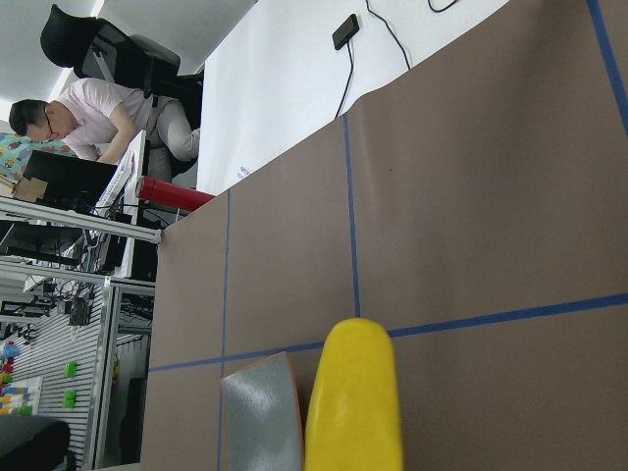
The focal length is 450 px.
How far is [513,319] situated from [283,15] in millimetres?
1108

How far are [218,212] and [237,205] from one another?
3.74 inches

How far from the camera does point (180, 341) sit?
1.15 m

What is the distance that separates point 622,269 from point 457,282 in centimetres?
18.4

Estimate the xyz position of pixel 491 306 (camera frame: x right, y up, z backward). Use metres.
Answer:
(0.212, -0.087, -0.543)

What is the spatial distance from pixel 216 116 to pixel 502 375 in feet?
4.14

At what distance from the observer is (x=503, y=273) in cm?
53.9

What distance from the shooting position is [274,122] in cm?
121.7

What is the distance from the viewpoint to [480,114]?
604 millimetres

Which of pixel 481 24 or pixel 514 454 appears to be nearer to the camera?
pixel 514 454

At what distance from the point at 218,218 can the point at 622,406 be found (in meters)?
0.90

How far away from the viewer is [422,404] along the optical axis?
0.59 metres

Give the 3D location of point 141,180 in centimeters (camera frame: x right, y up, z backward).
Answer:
(-47.9, 15.0, -125.7)

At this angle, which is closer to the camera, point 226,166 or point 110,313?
point 226,166

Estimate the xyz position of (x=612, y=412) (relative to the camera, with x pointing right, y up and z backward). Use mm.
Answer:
(285, -171, -430)

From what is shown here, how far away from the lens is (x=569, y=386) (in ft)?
1.52

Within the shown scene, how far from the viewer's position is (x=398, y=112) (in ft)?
2.36

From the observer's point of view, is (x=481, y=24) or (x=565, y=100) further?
(x=481, y=24)

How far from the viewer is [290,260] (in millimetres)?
862

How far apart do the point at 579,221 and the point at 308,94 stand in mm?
775

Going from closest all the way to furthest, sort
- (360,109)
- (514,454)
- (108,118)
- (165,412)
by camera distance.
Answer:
1. (514,454)
2. (360,109)
3. (165,412)
4. (108,118)

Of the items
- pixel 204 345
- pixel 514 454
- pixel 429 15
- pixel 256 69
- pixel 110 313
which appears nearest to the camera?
pixel 514 454

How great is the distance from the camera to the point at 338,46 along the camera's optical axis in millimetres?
1053
